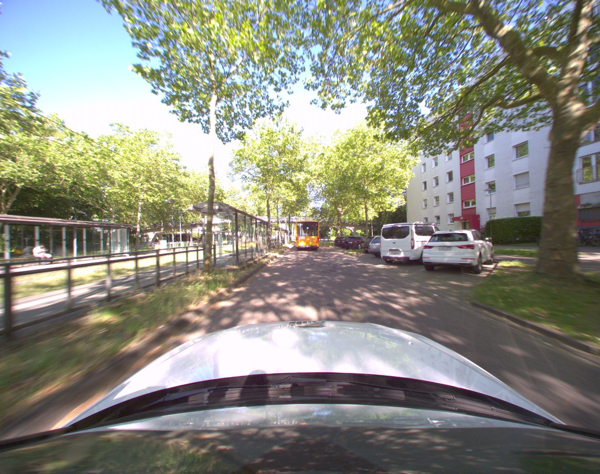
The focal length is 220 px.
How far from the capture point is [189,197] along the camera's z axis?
113ft

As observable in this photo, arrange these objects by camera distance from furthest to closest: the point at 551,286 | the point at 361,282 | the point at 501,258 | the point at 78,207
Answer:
1. the point at 78,207
2. the point at 501,258
3. the point at 361,282
4. the point at 551,286

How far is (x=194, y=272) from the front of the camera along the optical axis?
308 inches

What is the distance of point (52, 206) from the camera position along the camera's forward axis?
1177 inches

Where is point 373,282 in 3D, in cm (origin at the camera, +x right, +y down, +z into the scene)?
(231, 153, 753)

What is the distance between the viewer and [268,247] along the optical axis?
58.0 ft

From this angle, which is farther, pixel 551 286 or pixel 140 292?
pixel 551 286

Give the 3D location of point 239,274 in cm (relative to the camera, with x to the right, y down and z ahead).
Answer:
(-231, 138, 799)

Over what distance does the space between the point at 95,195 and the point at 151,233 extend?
29137 millimetres

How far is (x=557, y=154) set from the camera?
5191mm

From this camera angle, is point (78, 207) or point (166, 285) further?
point (78, 207)

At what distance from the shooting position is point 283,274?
944 cm

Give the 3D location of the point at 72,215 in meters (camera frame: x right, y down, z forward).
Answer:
(-38.58, -3.35, 37.41)

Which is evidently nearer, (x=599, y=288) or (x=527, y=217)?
(x=599, y=288)

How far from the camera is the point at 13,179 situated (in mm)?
17148

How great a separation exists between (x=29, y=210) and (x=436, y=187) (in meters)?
55.5

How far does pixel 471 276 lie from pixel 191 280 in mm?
8942

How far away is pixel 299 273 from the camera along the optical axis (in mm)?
9453

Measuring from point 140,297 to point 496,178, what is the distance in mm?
30397

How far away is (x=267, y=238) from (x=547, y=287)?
49.8ft

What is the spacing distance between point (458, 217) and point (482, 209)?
263 centimetres

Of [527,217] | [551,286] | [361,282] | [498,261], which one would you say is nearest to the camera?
[551,286]

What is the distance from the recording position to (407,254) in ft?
34.7
